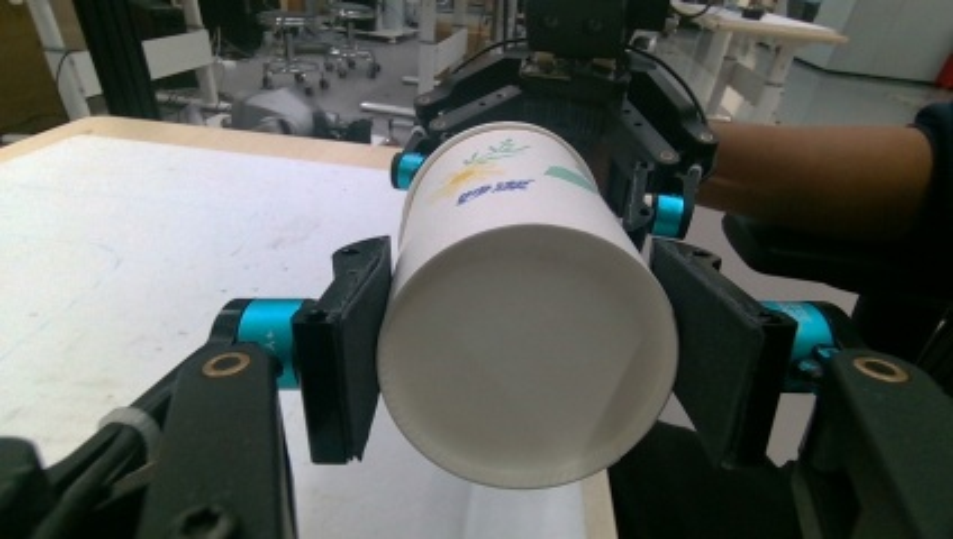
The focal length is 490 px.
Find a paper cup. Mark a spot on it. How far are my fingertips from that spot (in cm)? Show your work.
Where the fingertips would meet: at (518, 301), depth ≈ 11.4 cm
Paper cup: at (527, 344), depth ≈ 8.5 cm
Forward = object depth − fingertip depth = 8.5 − 11.4 = -2.9 cm
Right of the fingertips ≈ -0.1 cm
Down from the fingertips ≈ 0.6 cm
Straight-line distance = √(forward² + right² + down²) = √((-2.9)² + (-0.1)² + 0.6²) = 3.0 cm
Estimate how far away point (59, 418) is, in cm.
22.5
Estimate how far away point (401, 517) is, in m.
0.203
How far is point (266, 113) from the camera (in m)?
1.824
